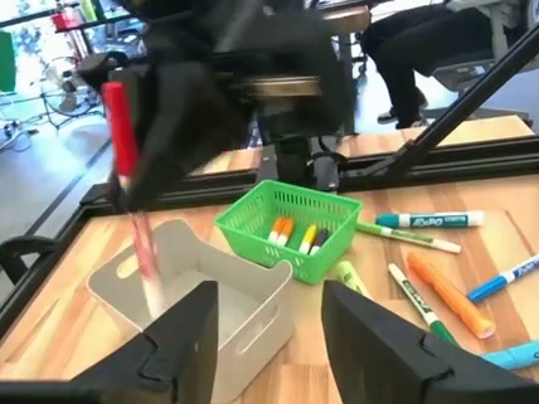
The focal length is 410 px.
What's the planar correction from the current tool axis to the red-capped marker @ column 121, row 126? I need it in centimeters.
It's 6.9 cm to the left and 3.5 cm up.
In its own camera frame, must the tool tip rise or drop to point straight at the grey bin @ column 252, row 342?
Down, as the camera sees it.
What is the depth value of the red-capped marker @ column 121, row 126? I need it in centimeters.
20.7 cm or so.
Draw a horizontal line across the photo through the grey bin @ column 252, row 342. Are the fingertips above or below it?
In the photo, the fingertips are above the grey bin @ column 252, row 342.
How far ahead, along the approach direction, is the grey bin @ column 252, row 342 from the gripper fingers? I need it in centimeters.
20.5 cm along the approach axis.
